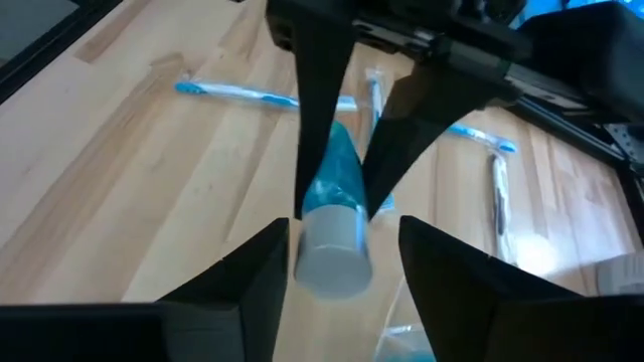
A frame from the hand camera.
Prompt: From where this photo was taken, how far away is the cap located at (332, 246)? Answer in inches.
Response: Approx. 3.6in

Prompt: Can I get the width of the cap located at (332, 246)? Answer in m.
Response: Approx. 0.020m

